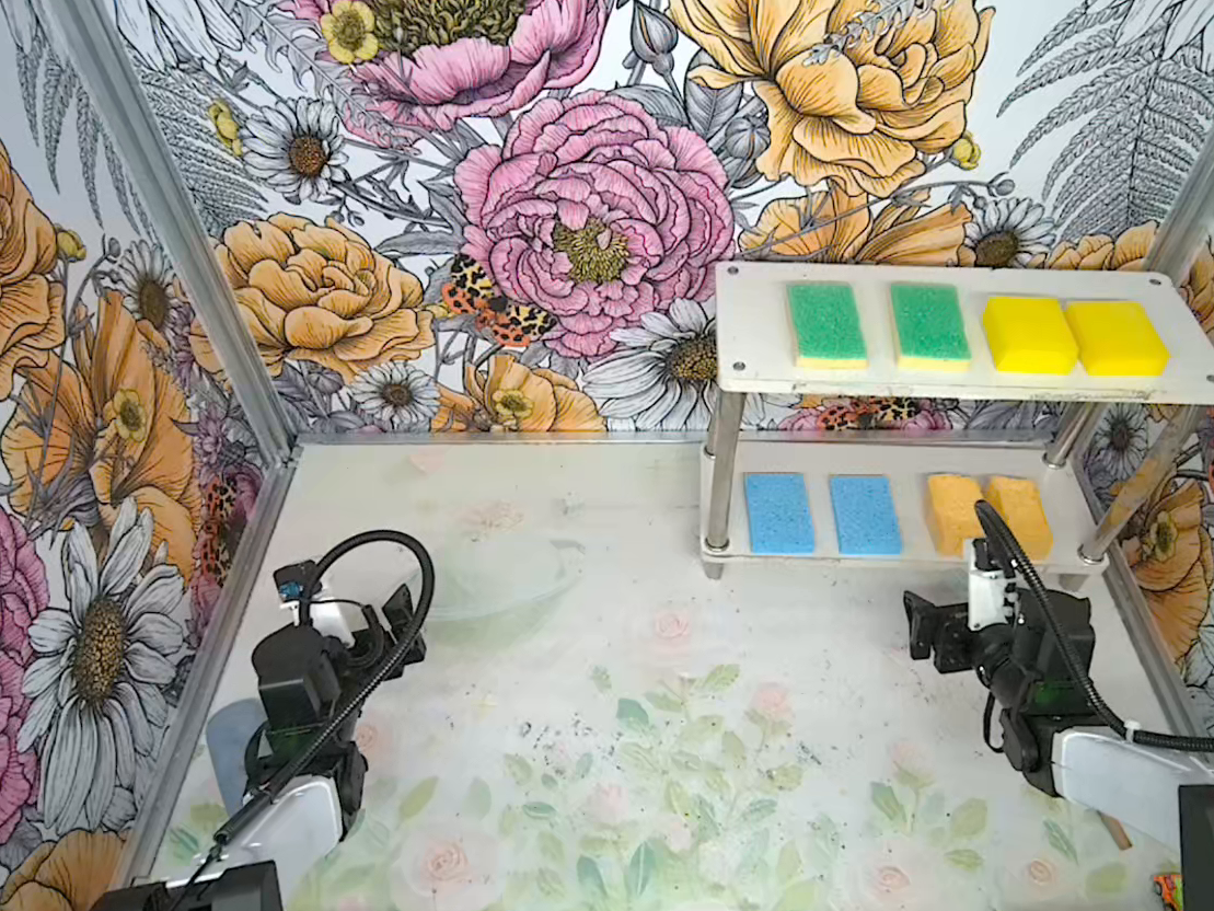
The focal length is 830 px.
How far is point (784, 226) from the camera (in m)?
1.032
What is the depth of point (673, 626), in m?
1.035
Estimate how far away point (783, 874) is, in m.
0.848
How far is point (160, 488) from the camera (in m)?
0.979
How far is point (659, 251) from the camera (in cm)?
105.8
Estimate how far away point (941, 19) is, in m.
0.863
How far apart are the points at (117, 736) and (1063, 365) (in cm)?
105.5
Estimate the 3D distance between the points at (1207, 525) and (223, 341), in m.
1.268
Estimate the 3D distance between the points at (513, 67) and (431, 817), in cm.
80.2
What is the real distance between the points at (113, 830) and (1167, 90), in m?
1.394
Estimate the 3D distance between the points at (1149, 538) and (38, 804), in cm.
131.2
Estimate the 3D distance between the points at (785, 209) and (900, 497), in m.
0.392
